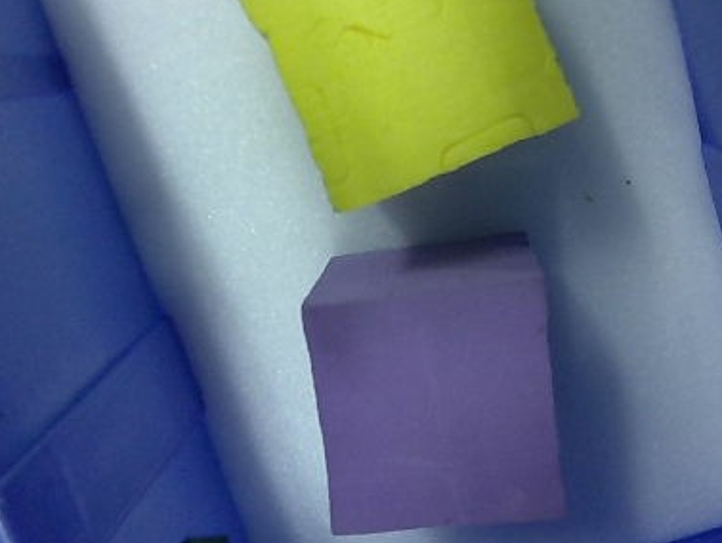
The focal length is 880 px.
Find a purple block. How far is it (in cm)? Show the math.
Location: (428, 345)
Edge pixels: (318, 397), (550, 375)
Size in pixels = √((550 - 318)² + (397 - 375)²) = 233 px
True size ≈ 5.6 cm
Distance = focal length × true size / size in pixels = 880 × 5.6 / 233 = 21.2 cm
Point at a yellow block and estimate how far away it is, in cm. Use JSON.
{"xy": [415, 58], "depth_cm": 19.7}
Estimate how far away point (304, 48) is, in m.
0.20
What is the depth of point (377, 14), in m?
0.20
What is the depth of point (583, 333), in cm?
27.3
